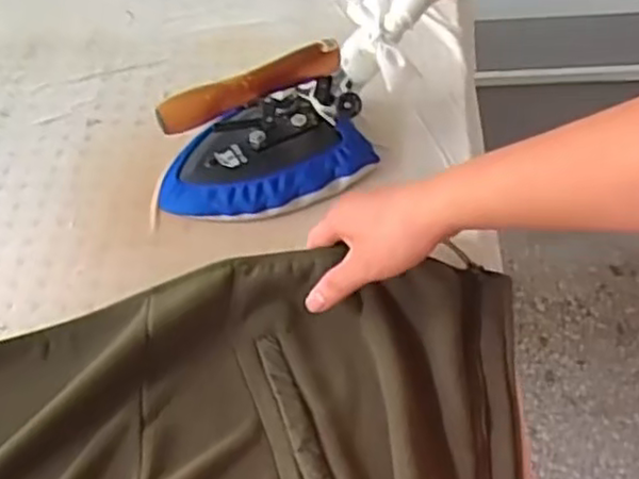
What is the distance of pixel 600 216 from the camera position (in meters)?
0.47

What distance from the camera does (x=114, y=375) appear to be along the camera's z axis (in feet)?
1.84

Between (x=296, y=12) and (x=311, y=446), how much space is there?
532 mm

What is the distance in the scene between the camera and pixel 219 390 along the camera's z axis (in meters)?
0.59

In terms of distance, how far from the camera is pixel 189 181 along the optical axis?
688 mm

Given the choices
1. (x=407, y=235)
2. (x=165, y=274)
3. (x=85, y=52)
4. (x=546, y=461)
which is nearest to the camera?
(x=407, y=235)

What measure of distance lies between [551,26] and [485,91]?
17.8 cm

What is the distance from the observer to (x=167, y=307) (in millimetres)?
586

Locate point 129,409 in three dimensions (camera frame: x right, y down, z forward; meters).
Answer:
(-0.146, 0.131, 0.561)

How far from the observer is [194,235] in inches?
26.99

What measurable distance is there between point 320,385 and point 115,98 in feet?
1.37

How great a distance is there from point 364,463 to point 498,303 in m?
0.18

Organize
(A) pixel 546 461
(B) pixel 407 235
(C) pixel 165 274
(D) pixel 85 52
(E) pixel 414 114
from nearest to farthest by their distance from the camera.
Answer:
(B) pixel 407 235, (C) pixel 165 274, (E) pixel 414 114, (D) pixel 85 52, (A) pixel 546 461

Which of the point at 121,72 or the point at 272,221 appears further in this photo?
the point at 121,72

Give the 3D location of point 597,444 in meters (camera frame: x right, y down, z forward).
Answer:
(0.542, 0.400, 1.472)

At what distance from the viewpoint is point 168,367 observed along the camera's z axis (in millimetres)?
579

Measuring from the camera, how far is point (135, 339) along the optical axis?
0.57m

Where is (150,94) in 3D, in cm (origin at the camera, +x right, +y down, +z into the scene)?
(-18.4, -15.8, 79.7)

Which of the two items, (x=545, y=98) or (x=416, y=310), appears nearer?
(x=416, y=310)

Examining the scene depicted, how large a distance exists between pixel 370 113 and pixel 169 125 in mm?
234

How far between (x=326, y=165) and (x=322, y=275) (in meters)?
0.15

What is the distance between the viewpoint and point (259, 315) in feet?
1.98

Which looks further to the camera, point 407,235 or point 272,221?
point 272,221
